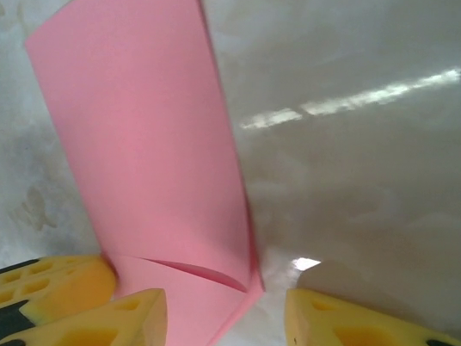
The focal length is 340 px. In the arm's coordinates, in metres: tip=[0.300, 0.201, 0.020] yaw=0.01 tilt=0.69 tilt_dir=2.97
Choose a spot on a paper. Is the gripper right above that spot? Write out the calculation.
Paper: pixel (122, 58)
Spot straight below the gripper: (254, 281)
Gap right in the image ~ -0.052 m
Gap up in the image ~ 0.065 m
Image right, in the arm's axes = (cos(yaw), sin(yaw)) = (cos(0.01), sin(0.01)) = (1.000, 0.010)
Image up, in the arm's axes = (-sin(yaw), cos(yaw)) = (-0.010, 1.000)
Move = gap right * image right + gap up * image up = -0.052 * (1.000, 0.010) + 0.065 * (-0.010, 1.000) = (-0.053, 0.064) m
New position = tip + move = (0.300, 0.201) + (-0.053, 0.064) = (0.247, 0.265) m
Distance to move = sqrt((-0.053)**2 + 0.064**2) = 0.083 m
Lined up (within 0.02 m)? 0.083 >= 0.02, so no
